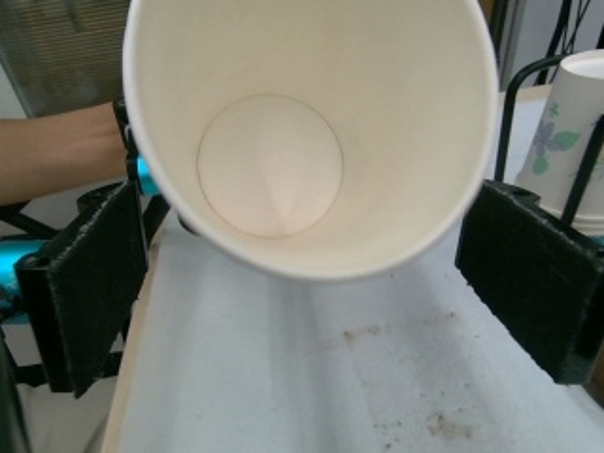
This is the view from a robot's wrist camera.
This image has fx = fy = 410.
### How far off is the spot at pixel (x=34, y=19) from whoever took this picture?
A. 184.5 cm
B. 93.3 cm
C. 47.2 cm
A.

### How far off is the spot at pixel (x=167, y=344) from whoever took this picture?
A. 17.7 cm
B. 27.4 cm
B.

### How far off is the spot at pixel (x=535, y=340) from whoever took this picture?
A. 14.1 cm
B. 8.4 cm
B.

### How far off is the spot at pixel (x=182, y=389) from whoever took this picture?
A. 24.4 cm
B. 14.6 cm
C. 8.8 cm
A.

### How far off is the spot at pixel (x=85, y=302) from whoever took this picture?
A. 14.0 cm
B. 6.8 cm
B.

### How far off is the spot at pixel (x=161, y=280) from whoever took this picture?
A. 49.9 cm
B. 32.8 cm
B.

